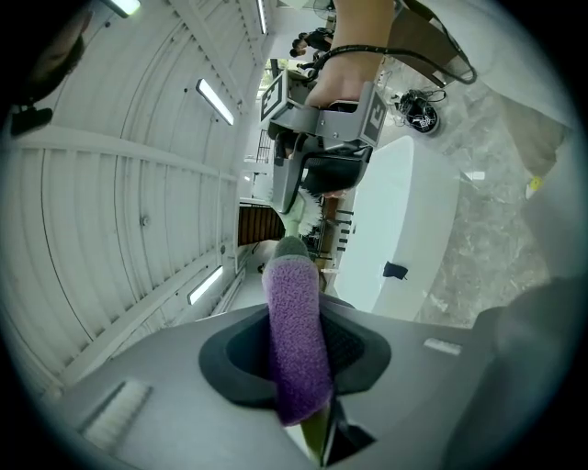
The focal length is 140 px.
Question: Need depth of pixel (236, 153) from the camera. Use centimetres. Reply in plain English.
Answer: Somewhere near 306cm.

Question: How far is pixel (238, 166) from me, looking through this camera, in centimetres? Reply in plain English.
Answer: Close to 314cm.

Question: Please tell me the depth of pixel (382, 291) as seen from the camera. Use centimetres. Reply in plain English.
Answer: Estimated at 80cm.

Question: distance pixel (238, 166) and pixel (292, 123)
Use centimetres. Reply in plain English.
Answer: About 368cm.

